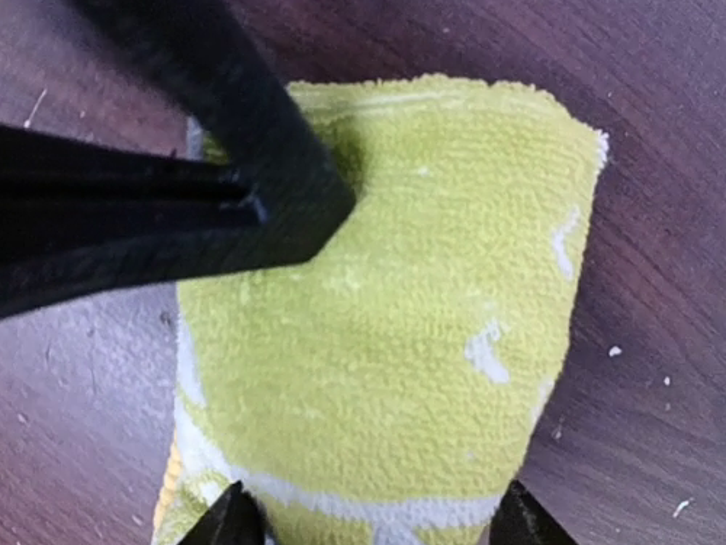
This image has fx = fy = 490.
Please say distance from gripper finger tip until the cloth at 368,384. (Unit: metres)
0.039
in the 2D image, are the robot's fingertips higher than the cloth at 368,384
no
